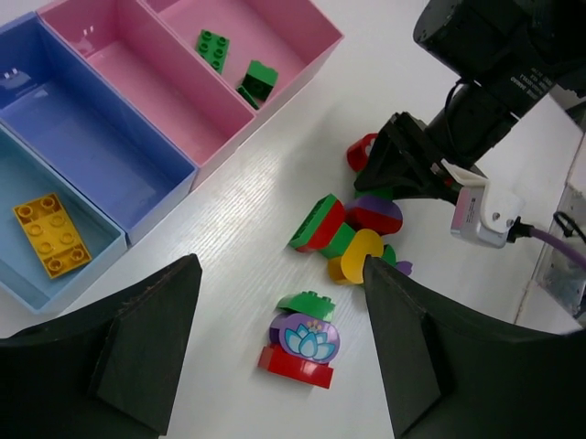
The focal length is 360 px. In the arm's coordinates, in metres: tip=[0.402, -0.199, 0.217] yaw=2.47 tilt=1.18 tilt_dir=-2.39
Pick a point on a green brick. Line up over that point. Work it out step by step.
Green brick: pixel (212, 46)
Spot straight below the gripper: (213, 299)
Gap right in the picture ≈ -0.018 m
Gap up in the picture ≈ 0.264 m
Picture right, in the arm's axes = (cos(yaw), sin(yaw)) = (cos(2.47), sin(2.47)) = (-0.783, 0.622)
Picture up, in the arm's axes = (-sin(yaw), cos(yaw)) = (-0.622, -0.783)
Move = gap right * picture right + gap up * picture up = -0.018 * (-0.783, 0.622) + 0.264 * (-0.622, -0.783) = (-0.150, -0.218) m
Goal = tip + move = (0.402, -0.199) + (-0.150, -0.218) = (0.252, -0.417) m
Length of the move = sqrt((-0.150)^2 + (-0.218)^2) = 0.265 m
Lined up to begin with (within 0.02 m)? 0.265 >= 0.02, so no
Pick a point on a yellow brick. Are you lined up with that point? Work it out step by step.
Yellow brick: pixel (53, 237)
Spot straight below the gripper: (213, 299)
Gap right in the picture ≈ -0.131 m
Gap up in the picture ≈ 0.044 m
Picture right, in the arm's axes = (cos(yaw), sin(yaw)) = (cos(2.47), sin(2.47)) = (-0.783, 0.622)
Picture up, in the arm's axes = (-sin(yaw), cos(yaw)) = (-0.622, -0.783)
Move = gap right * picture right + gap up * picture up = -0.131 * (-0.783, 0.622) + 0.044 * (-0.622, -0.783) = (0.075, -0.116) m
Goal = tip + move = (0.402, -0.199) + (0.075, -0.116) = (0.477, -0.315) m
Length of the move = sqrt(0.075^2 + (-0.116)^2) = 0.138 m
Lined up (within 0.02 m)? 0.138 >= 0.02, so no
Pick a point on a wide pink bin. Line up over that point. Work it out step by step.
Wide pink bin: pixel (137, 41)
Spot straight below the gripper: (213, 299)
Gap right in the picture ≈ -0.090 m
Gap up in the picture ≈ 0.242 m
Picture right, in the arm's axes = (cos(yaw), sin(yaw)) = (cos(2.47), sin(2.47)) = (-0.783, 0.622)
Picture up, in the arm's axes = (-sin(yaw), cos(yaw)) = (-0.622, -0.783)
Move = gap right * picture right + gap up * picture up = -0.090 * (-0.783, 0.622) + 0.242 * (-0.622, -0.783) = (-0.080, -0.245) m
Goal = tip + move = (0.402, -0.199) + (-0.080, -0.245) = (0.322, -0.444) m
Length of the move = sqrt((-0.080)^2 + (-0.245)^2) = 0.258 m
Lined up to begin with (within 0.02 m)? 0.258 >= 0.02, so no
